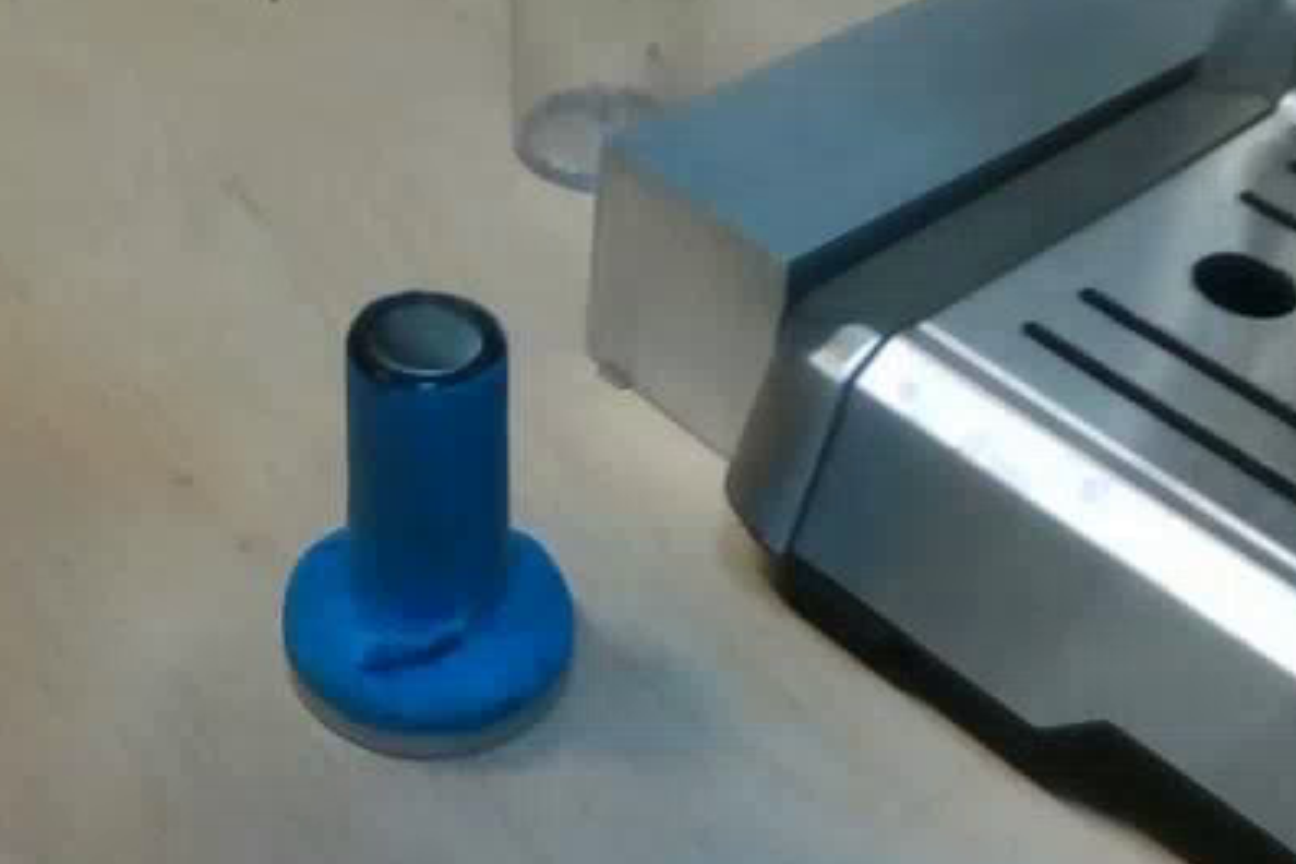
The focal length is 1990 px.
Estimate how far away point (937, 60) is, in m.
0.409
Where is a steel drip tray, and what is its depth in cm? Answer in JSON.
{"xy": [1215, 456], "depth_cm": 31.7}
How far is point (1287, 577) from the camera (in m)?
0.299
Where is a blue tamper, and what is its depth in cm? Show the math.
Position in the image: (427, 561)
Opposite edges: (351, 321), (459, 749)
Size in pixels = √((459 - 351)² + (749 - 321)²) = 441 px
Physical size ≈ 7.4 cm
Distance from the camera = focal length × physical size / size in pixels = 1990 × 7.4 / 441 = 33.4 cm
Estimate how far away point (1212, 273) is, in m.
0.357
